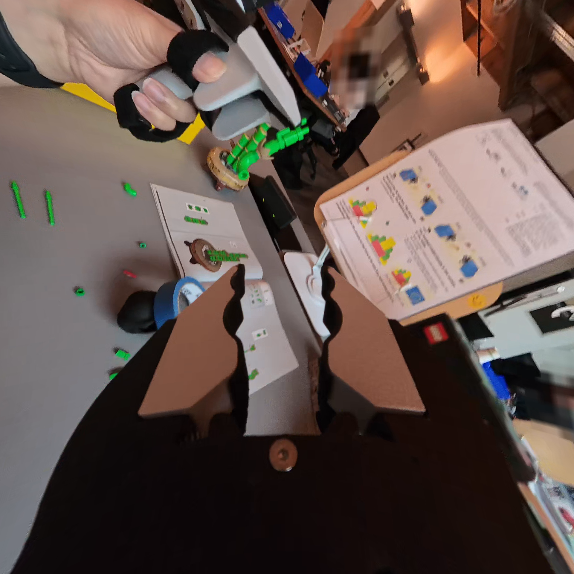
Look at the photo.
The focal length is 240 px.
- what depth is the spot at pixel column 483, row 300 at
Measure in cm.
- Looks like 40.7 cm.
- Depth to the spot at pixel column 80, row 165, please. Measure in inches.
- About 13.5 in from the camera.
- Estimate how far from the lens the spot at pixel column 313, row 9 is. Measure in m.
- Close to 1.876 m.
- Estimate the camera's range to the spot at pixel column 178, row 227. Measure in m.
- I'd say 0.413 m.
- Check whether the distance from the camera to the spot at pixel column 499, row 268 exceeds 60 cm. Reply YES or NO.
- NO
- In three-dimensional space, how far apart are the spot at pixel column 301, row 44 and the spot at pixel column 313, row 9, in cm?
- They're about 24.4 cm apart.
